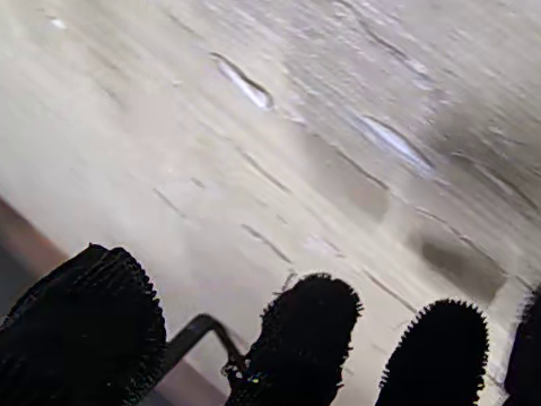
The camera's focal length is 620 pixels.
Prompt: Range to the spot at pixel (200, 399) in inches? Return JSON.
Response: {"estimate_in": 19.1}

Prompt: Distance of the spot at pixel (202, 316) from the lens in inches? Return JSON.
Response: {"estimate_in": 13.1}

Prompt: Which of these two is further from the camera: the spot at pixel (252, 284), the spot at pixel (285, 136)? Return JSON.
Response: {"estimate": "spot at pixel (252, 284)"}

Prompt: Check the photo: how much farther is the spot at pixel (342, 216) than the spot at pixel (470, 227) in inches? Return JSON.
Response: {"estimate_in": 1.3}

Prompt: Find the depth of the spot at pixel (268, 45). Give it in inches. Return JSON.
Response: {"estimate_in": 5.2}

Prompt: What is the Euclidean distance between the spot at pixel (342, 216) and the spot at pixel (470, 227) in inches? Return JSON.
Response: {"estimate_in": 1.6}

